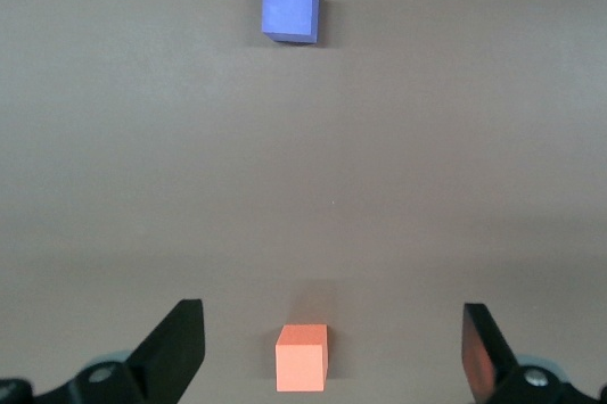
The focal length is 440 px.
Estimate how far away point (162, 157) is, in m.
0.602
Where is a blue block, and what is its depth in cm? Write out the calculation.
Position in the image: (288, 1)
Endpoints: (262, 12), (318, 12)
Span in pixels = 318 - 262 = 56 px
Real span ≈ 6.8 cm
Depth = focal length · real span / span in pixels = 440 · 6.8 / 56 = 53.4 cm
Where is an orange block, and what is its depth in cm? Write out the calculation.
Position in the image: (301, 348)
Endpoints: (276, 357), (327, 357)
Span in pixels = 327 - 276 = 51 px
Real span ≈ 6.6 cm
Depth = focal length · real span / span in pixels = 440 · 6.6 / 51 = 56.9 cm
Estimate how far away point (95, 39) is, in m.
0.588
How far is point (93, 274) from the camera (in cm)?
61.6
